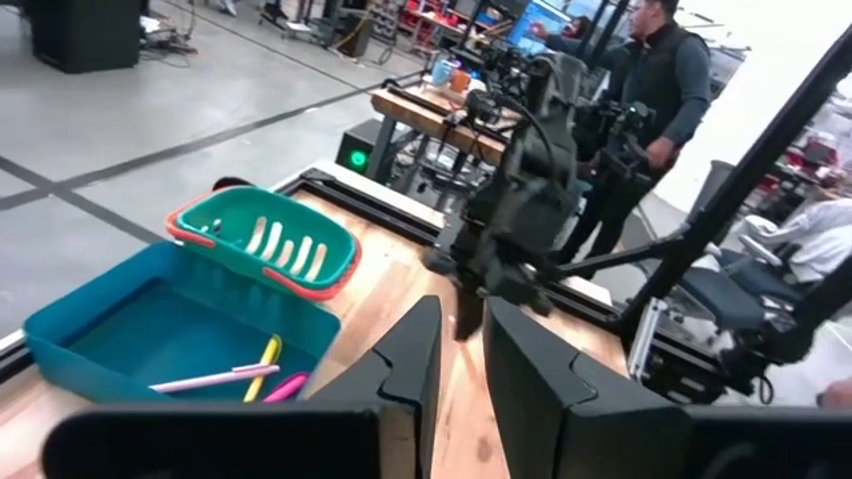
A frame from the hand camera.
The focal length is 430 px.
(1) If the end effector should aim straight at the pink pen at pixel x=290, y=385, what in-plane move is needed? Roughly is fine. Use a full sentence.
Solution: The alignment correction needed for the pink pen at pixel x=290, y=385 in the gripper's frame is 172 millimeters to the left and 270 millimeters down.
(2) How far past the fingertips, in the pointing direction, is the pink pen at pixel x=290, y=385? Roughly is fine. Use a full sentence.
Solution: Along where the gripper points, the separation between its tips and the pink pen at pixel x=290, y=385 is 316 millimeters.
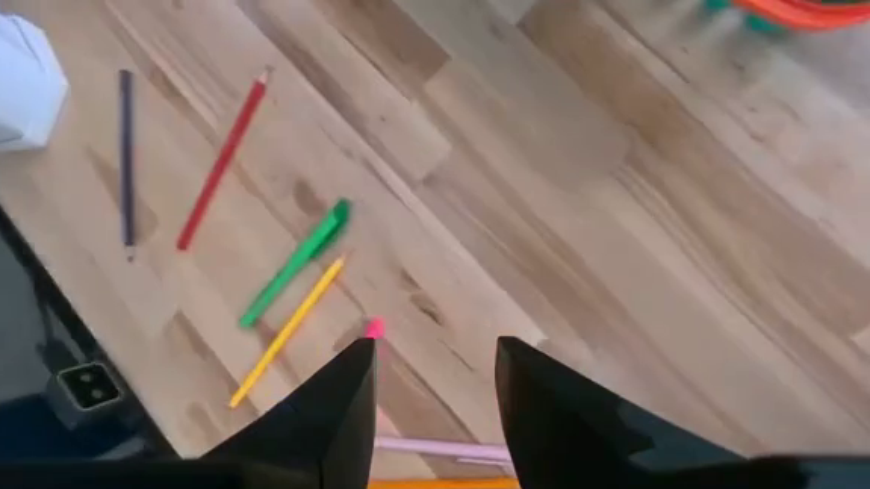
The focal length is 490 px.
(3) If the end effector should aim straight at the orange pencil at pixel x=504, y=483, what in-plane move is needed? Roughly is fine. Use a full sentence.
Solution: The alignment correction needed for the orange pencil at pixel x=504, y=483 in the gripper's frame is 68 millimeters to the right and 209 millimeters down.
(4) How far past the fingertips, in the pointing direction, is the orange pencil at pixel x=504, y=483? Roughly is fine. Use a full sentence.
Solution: Along where the gripper points, the separation between its tips and the orange pencil at pixel x=504, y=483 is 183 millimeters.
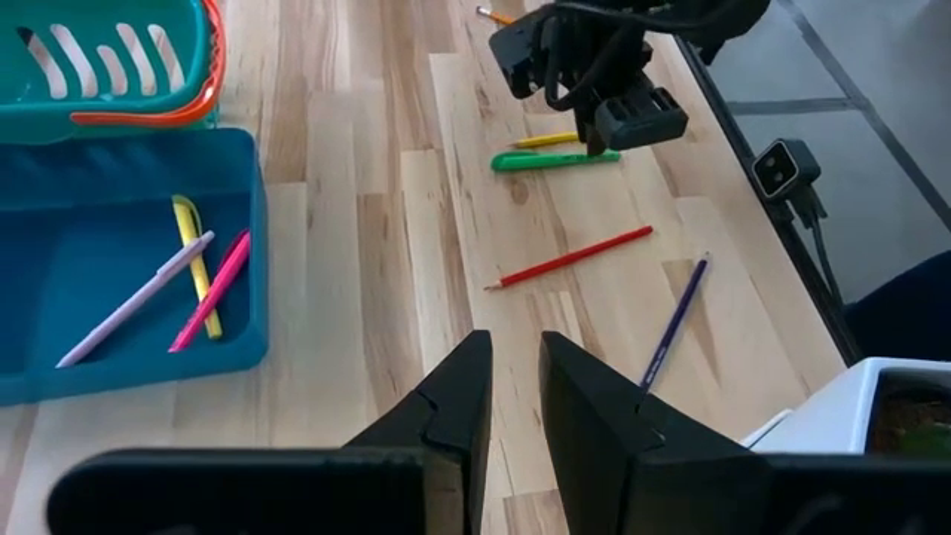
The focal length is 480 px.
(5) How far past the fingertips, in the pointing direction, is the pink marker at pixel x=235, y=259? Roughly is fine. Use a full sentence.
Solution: Along where the gripper points, the separation between its tips and the pink marker at pixel x=235, y=259 is 273 millimeters.
